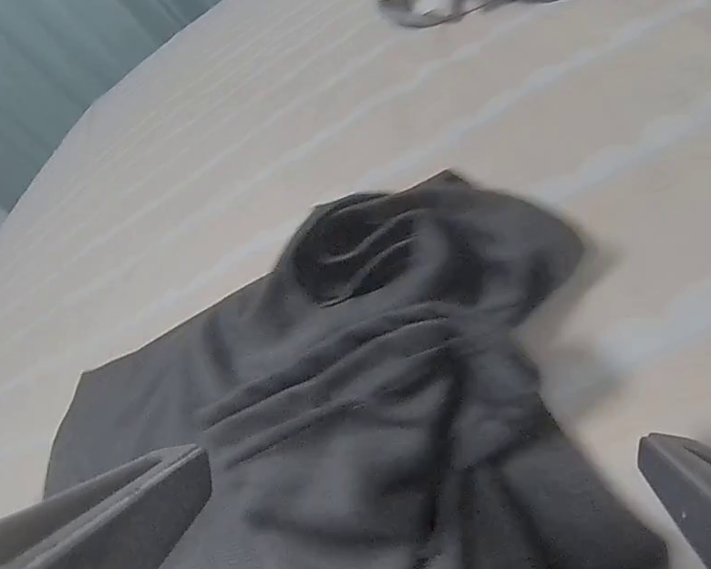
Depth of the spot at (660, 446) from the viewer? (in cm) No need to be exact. I'd say 8 cm.
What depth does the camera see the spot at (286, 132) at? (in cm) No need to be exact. It's 37 cm away.
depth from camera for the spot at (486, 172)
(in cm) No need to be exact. That's 22 cm.
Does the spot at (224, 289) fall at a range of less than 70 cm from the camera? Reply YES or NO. YES.
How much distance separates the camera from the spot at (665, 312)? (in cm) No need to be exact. Roughly 14 cm from the viewpoint.
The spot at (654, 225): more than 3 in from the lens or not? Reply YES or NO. YES.
